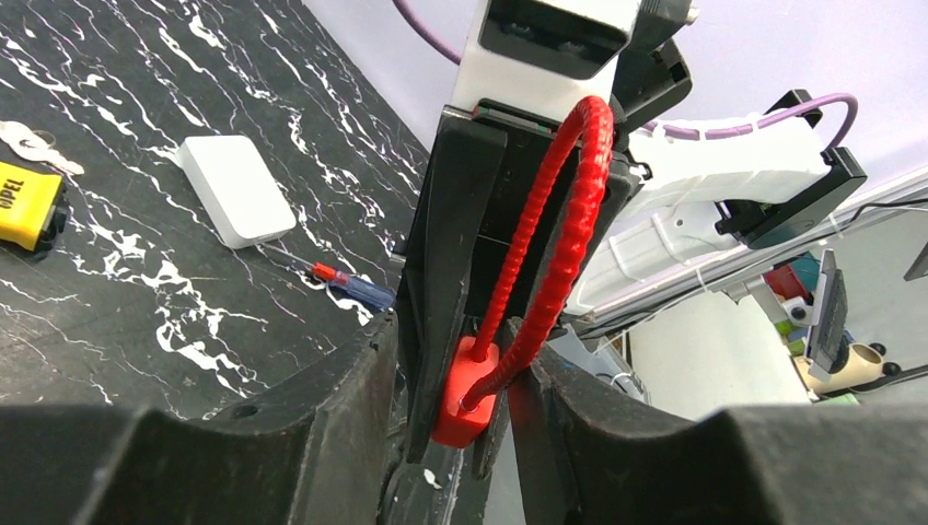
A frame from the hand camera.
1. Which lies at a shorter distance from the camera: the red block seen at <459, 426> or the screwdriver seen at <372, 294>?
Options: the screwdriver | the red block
the red block
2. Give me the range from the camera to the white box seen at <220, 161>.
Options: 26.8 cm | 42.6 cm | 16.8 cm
42.6 cm
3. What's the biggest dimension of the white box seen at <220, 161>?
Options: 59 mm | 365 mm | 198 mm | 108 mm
108 mm
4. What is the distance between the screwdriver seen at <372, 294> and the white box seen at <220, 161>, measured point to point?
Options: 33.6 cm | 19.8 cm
19.8 cm
